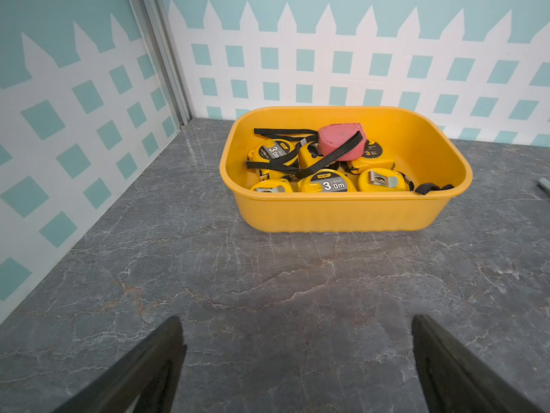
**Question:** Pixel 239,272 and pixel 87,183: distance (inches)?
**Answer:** 9.3 in.

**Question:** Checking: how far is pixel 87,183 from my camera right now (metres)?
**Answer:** 0.311 m.

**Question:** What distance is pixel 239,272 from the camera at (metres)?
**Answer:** 0.221 m.

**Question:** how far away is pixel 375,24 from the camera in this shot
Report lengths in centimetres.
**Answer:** 31.1 cm.

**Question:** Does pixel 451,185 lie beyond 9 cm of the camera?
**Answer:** Yes.

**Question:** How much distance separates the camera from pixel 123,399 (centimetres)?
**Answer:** 7.0 cm.

